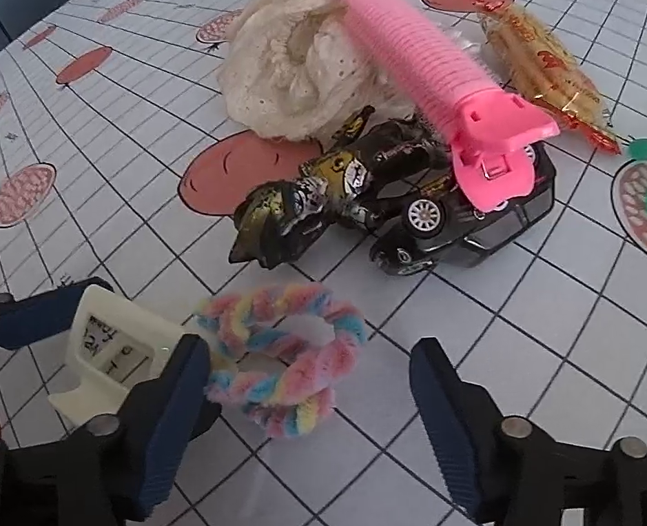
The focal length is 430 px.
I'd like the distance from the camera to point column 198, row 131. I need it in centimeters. 22.5
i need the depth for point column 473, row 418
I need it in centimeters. 8.0
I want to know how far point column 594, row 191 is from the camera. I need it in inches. 6.0
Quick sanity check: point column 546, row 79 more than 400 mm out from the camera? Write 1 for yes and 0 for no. 0
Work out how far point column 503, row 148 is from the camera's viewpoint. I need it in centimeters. 10.2
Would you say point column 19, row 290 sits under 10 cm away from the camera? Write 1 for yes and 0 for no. 0
